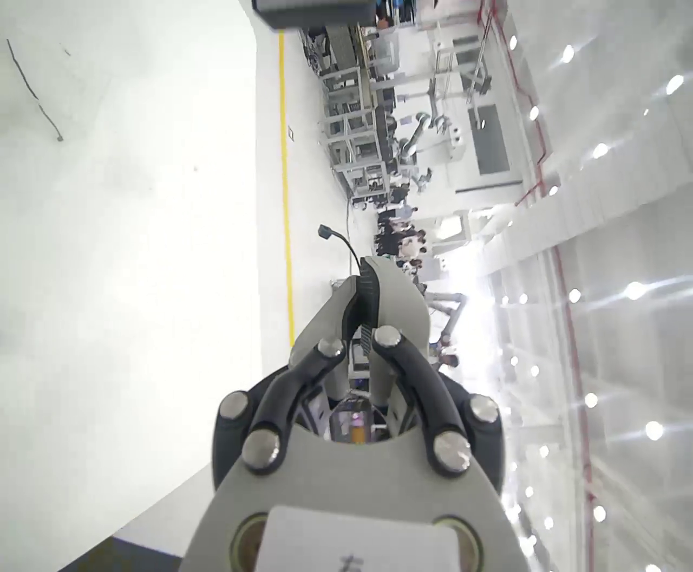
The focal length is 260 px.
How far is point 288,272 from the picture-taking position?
245.4 cm

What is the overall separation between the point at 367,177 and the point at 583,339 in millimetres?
5210

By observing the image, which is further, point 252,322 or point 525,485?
point 525,485

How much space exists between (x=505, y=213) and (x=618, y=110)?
12.237 feet

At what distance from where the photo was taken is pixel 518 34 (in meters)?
5.224

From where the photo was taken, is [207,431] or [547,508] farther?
[547,508]

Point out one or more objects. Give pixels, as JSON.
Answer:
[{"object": "zip tie", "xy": [326, 232]}]

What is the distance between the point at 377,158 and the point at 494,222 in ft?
15.123

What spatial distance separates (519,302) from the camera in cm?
656.8

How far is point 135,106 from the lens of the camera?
32.7 cm

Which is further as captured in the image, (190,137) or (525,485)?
(525,485)

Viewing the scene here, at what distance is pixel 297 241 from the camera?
2.741m

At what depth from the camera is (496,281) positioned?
7.284 metres

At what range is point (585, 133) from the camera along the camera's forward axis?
4.016 m

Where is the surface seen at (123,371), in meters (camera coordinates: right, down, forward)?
(-0.271, 0.120, 0.281)

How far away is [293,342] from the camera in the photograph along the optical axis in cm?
234.1

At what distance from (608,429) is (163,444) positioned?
684.2 cm

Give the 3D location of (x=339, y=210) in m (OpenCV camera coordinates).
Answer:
(-0.215, -1.106, 4.743)
